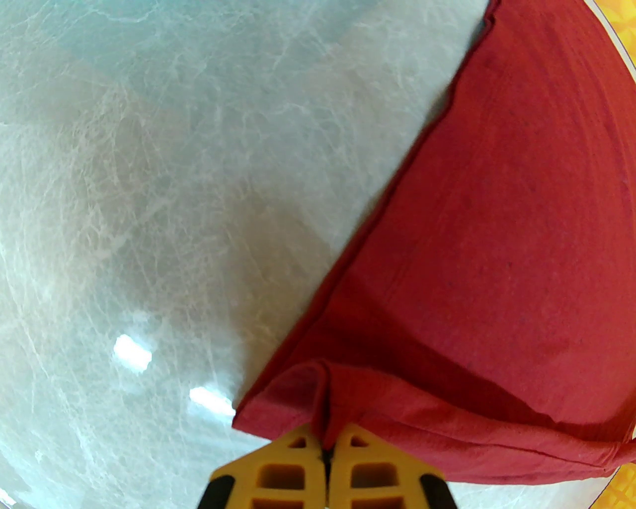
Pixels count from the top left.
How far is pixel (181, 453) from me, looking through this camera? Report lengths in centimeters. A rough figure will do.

12 centimeters.

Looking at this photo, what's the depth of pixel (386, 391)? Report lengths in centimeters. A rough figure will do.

13 centimeters.

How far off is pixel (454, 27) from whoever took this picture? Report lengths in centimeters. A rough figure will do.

12 centimeters.

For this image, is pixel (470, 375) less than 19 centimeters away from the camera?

Yes.

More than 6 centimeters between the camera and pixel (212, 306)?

Yes.

